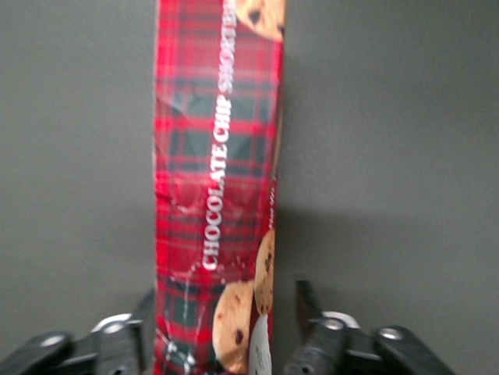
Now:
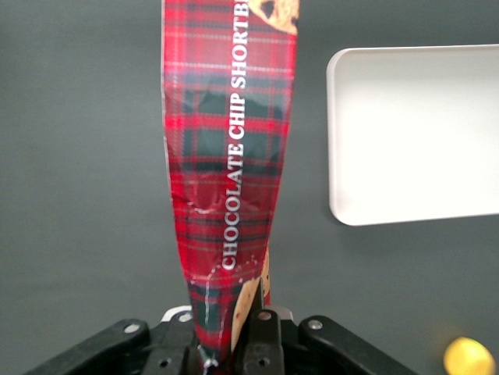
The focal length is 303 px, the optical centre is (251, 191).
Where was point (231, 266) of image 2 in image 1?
moved
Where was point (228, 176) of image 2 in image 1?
moved
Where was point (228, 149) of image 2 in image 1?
moved
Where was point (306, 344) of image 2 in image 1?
on the gripper
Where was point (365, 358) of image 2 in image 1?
on the gripper
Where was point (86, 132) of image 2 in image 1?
[1, 158]
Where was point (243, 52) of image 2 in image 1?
moved
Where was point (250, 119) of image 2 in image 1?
moved
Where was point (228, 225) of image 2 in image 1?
moved
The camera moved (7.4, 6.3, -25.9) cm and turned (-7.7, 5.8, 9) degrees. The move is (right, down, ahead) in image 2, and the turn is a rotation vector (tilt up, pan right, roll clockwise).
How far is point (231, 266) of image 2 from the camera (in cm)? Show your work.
Same point in image 1: it moved, so can't triangulate
Depth ≈ 8.4 cm
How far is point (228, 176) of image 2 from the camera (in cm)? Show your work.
Same point in image 1: it moved, so can't triangulate
Depth ≈ 7.8 cm
